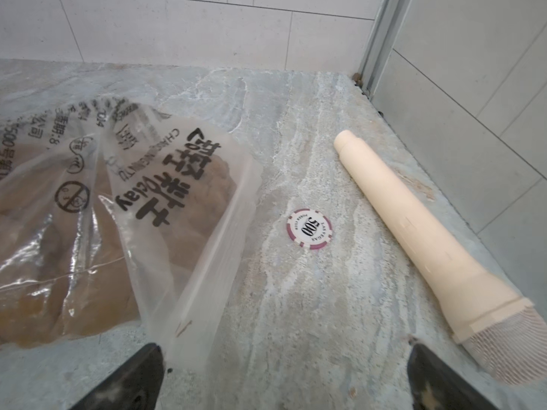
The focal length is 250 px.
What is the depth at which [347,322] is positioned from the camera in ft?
0.571

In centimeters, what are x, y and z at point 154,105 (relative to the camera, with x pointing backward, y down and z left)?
(-31.9, -11.4, 14.6)

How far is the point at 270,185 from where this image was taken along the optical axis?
25.3 centimetres

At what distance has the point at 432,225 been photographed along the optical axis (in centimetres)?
19.2

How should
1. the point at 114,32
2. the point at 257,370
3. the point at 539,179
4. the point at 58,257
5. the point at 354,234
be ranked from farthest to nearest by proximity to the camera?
1. the point at 114,32
2. the point at 539,179
3. the point at 354,234
4. the point at 257,370
5. the point at 58,257

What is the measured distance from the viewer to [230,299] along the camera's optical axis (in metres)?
0.175

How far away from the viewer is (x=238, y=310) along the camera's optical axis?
0.172m

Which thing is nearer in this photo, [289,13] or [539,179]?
[539,179]

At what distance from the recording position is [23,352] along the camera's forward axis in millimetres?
143

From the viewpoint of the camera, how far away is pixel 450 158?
34.3 centimetres

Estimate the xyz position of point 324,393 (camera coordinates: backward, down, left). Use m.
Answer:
(-0.146, 0.105, -0.031)

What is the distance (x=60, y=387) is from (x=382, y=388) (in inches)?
7.26

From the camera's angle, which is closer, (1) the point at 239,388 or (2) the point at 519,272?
(1) the point at 239,388

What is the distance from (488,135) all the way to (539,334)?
0.237m

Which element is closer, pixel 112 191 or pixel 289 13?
pixel 112 191

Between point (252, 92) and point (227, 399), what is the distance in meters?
0.344

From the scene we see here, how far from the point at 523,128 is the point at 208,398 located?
1.213 ft

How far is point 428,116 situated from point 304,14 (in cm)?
24.2

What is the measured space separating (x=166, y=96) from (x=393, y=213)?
304 millimetres

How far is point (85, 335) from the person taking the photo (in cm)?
13.8

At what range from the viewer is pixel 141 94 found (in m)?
0.332

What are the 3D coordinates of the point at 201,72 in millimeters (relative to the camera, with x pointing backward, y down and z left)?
(-389, -185, 109)

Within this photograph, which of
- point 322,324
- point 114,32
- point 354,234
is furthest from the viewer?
point 114,32
